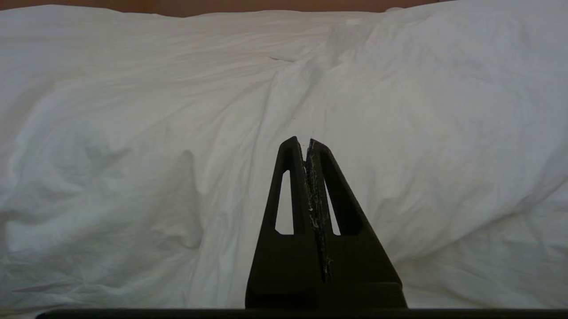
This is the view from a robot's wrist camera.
**Question:** Estimate the camera's range to the duvet @ [177, 111]. I need it in cm. Reply in plain English.
**Answer:** The duvet @ [177, 111] has a depth from the camera of 44.4 centimeters.

**Question:** Which lies at the greater depth: the spot at [29, 120] or the spot at [269, 49]? Reply in plain English.
**Answer:** Between the spot at [269, 49] and the spot at [29, 120], the one that lies farther from the camera is the spot at [269, 49].

**Question:** distance camera the spot at [414, 258]
I need it in cm. Reply in plain English.
**Answer:** The camera sees the spot at [414, 258] at a depth of 34.1 centimeters.

**Question:** For this image, determine the depth of the spot at [52, 145]. I need it in cm. Reply in plain English.
**Answer:** In camera coordinates, the spot at [52, 145] has a depth of 42.9 centimeters.

**Question:** Report the point-to-point distance between the spot at [29, 120] and the duvet @ [177, 111]. I need it in cm. Reply in plain English.
**Answer:** Measured point to point, the spot at [29, 120] and the duvet @ [177, 111] are 24.8 centimeters apart.

**Question:** distance camera the spot at [21, 197]
I need it in cm. Reply in plain English.
**Answer:** The spot at [21, 197] appears at a camera distance of 39.4 centimeters.

**Question:** how far away is the spot at [165, 166] from the camera in this shot
I need it in cm. Reply in plain English.
**Answer:** From the lens, the spot at [165, 166] is about 39.1 centimeters away.

**Question:** Distance between the spot at [52, 145] and the spot at [414, 258] please
I need it in cm. Reply in plain English.
**Answer:** Measured in 3D, the distance from the spot at [52, 145] to the spot at [414, 258] is 53.4 centimeters.

